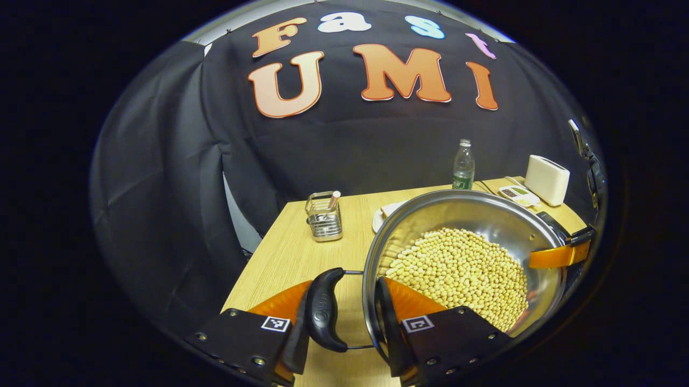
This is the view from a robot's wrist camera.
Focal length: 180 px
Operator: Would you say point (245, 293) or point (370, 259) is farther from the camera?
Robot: Point (245, 293) is the more distant one.
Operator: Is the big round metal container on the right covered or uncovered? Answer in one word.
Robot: Uncovered
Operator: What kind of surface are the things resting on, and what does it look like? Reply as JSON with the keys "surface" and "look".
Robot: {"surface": "table", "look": "light wood"}
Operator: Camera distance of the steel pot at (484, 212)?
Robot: The depth is 0.184 m.
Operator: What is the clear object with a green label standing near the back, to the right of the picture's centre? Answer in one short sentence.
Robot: It is a bottle.
